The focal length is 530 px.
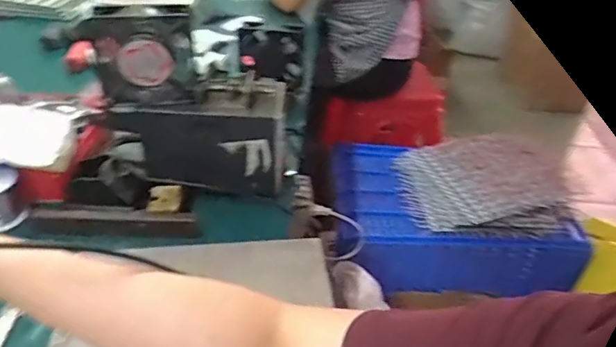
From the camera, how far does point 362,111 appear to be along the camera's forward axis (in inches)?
67.52

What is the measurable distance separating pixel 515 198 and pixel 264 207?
720 millimetres

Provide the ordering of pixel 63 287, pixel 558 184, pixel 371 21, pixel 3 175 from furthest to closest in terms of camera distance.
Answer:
pixel 371 21 > pixel 558 184 > pixel 3 175 > pixel 63 287

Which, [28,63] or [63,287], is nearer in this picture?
[63,287]

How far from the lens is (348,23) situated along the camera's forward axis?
60.71 inches

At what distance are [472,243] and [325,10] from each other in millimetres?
910

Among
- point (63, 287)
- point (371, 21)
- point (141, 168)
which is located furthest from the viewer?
point (371, 21)

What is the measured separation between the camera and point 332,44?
1.506m

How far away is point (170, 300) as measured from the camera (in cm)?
39.1

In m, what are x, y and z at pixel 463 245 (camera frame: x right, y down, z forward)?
(0.345, 0.159, 1.173)

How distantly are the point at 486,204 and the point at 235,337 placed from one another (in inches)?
37.08

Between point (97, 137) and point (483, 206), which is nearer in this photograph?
point (97, 137)

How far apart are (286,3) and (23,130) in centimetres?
122.9

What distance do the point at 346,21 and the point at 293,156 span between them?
83.7cm

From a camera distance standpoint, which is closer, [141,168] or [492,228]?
[141,168]

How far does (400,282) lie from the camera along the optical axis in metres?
1.232

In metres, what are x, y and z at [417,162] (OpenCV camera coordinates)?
(0.285, -0.030, 1.373)

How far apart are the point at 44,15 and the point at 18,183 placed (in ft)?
2.275

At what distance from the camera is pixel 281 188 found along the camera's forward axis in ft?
2.606

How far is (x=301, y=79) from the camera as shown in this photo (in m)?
0.987

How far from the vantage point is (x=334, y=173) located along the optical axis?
1.350 metres

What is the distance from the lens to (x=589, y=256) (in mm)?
1235

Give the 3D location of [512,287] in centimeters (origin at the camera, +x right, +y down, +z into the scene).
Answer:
(48.0, 26.8, 124.4)
